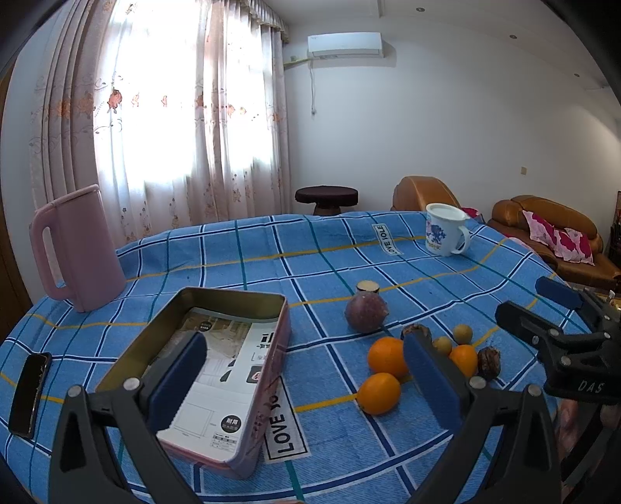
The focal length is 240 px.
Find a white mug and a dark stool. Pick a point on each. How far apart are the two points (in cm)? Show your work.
White mug: at (445, 232), depth ≈ 43.1 cm
Dark stool: at (328, 198), depth ≈ 208.2 cm
Difference across the image ≈ 53.8 cm
Depth difference = 208.2 - 43.1 = 165.1 cm
Straight-line distance = √(difference across the image² + depth difference²) = √(53.8² + 165.1²) = 173.6 cm
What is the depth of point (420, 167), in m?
2.160
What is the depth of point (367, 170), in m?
2.355
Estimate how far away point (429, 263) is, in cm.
42.8
